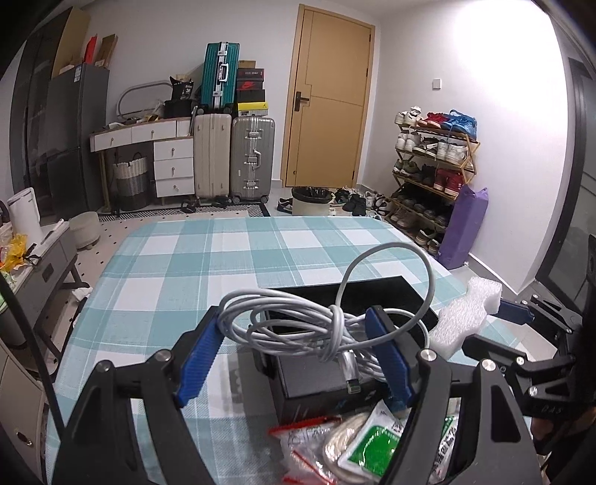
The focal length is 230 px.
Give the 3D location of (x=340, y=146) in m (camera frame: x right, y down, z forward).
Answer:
(0.489, -1.154, 2.380)

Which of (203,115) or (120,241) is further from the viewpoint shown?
(203,115)

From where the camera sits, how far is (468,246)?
1.247m

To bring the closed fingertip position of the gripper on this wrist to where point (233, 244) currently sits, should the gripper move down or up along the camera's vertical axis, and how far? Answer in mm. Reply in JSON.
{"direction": "up", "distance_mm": 41}

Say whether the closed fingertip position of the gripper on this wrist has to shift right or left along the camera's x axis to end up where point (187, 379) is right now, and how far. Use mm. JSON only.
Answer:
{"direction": "left", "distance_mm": 39}

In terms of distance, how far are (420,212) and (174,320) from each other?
1.665 metres

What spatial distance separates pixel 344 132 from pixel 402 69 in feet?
3.309

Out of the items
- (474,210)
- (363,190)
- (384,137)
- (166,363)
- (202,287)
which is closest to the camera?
(166,363)

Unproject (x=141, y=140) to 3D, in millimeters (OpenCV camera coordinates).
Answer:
(-1226, -849, 1352)

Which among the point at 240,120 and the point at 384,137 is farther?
the point at 384,137

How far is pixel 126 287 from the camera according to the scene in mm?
283

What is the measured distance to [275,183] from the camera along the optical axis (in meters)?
2.391

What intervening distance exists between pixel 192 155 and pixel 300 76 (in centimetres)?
135.5

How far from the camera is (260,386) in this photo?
19.8 cm

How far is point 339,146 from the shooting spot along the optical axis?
2.374 metres

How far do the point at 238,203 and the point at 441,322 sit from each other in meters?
1.884

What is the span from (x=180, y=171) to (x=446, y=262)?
207.7 centimetres

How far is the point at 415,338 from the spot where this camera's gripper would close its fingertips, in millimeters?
144

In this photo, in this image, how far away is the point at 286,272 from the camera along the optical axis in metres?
0.378

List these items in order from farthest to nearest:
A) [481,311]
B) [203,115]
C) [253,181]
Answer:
[253,181] > [203,115] > [481,311]

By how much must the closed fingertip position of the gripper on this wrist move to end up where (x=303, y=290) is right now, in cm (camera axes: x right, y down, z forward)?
(0.6, 0.9, 10.2)

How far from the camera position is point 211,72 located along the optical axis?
50.84 inches

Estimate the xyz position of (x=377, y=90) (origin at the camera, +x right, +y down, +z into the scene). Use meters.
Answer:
(0.925, -1.798, 2.050)

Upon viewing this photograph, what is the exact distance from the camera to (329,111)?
2133 mm

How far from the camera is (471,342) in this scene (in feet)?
0.380

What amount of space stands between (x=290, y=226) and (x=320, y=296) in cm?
31.6

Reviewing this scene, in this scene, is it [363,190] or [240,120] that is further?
[363,190]
